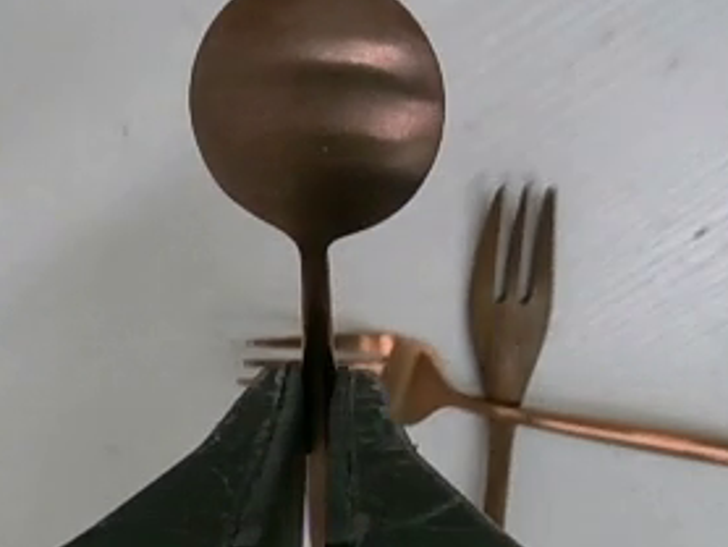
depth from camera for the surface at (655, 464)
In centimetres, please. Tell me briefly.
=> About 31.2 centimetres from the camera.
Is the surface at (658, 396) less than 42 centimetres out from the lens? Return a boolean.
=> true
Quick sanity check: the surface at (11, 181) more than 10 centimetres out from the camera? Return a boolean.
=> true
